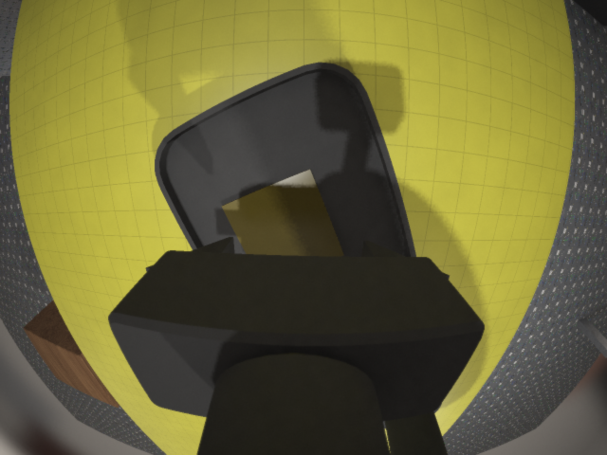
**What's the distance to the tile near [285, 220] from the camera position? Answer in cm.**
17.4

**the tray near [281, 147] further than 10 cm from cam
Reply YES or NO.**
YES

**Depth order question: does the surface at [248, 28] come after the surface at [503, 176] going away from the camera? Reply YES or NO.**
NO

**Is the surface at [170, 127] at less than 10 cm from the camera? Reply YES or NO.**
NO

